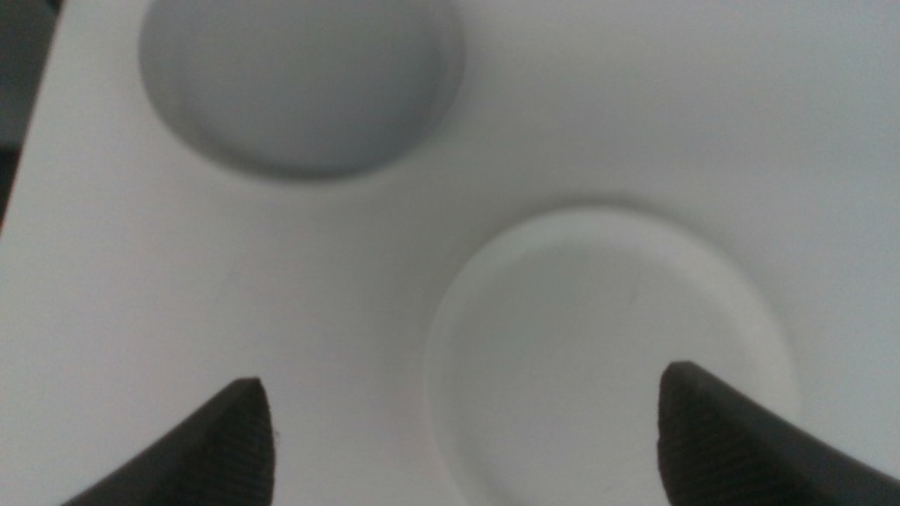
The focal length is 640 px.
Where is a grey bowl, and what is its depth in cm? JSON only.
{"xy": [300, 78], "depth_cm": 38.9}
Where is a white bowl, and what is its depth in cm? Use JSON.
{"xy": [605, 350], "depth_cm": 34.6}
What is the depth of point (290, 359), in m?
0.333
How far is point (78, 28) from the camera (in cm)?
38.9
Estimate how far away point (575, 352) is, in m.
0.344
